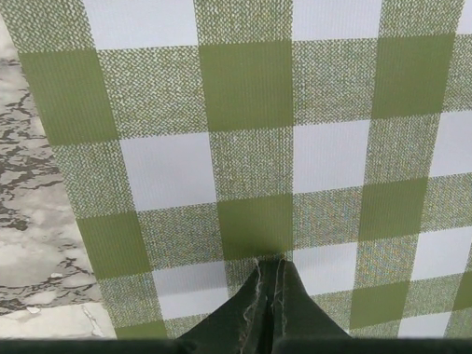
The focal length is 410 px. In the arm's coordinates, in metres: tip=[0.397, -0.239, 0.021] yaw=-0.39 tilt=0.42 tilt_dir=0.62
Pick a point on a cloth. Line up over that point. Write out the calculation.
Cloth: pixel (378, 134)
Going straight down, the gripper lands at: (274, 265)
Gap right in the image ~ 0.035 m
Gap up in the image ~ 0.049 m
Image right, in the arm's axes = (cos(yaw), sin(yaw)) = (cos(-0.39), sin(-0.39)) = (0.925, -0.380)
Image up, in the arm's axes = (-sin(yaw), cos(yaw)) = (0.380, 0.925)
Move = gap right * image right + gap up * image up = 0.035 * (0.925, -0.380) + 0.049 * (0.380, 0.925) = (0.051, 0.032) m
New position = tip + move = (0.397, -0.239) + (0.051, 0.032) = (0.448, -0.207) m
Distance to move = sqrt(0.051**2 + 0.032**2) = 0.060 m
Lined up before the move (within 0.02 m)? 0.060 >= 0.02, so no
